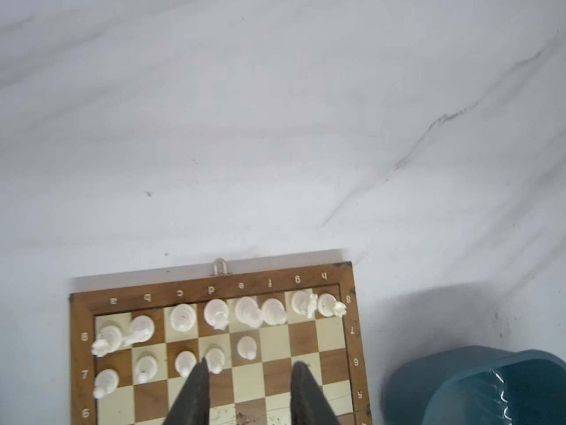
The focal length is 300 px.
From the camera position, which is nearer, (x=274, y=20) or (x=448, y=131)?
(x=274, y=20)

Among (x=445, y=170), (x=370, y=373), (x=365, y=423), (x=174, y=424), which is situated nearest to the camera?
(x=174, y=424)

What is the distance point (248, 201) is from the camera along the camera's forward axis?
280 mm

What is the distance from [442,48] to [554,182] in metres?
0.203

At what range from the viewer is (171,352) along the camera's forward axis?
0.751 feet

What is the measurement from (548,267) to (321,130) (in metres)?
0.302

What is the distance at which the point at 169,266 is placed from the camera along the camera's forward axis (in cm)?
25.1

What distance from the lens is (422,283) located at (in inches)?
12.76

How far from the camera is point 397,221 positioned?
1.069 feet

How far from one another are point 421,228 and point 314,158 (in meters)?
0.135

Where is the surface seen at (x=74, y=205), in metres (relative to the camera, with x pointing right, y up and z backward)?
(-0.177, 0.005, -0.235)

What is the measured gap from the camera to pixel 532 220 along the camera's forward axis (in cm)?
37.8

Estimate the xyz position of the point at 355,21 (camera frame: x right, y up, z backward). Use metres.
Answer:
(0.079, 0.201, -0.346)

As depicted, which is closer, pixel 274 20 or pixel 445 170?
pixel 274 20

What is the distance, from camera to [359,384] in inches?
10.73

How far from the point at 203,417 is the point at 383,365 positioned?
0.260 m

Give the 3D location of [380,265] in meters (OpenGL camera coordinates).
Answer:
(0.095, -0.049, -0.313)

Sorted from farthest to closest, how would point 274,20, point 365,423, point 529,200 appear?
point 529,200 > point 274,20 > point 365,423

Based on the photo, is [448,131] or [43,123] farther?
[448,131]

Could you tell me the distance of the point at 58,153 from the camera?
236 millimetres

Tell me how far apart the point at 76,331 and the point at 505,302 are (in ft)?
1.374

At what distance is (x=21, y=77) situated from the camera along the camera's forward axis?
235 millimetres

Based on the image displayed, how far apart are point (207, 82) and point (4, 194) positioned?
196 mm
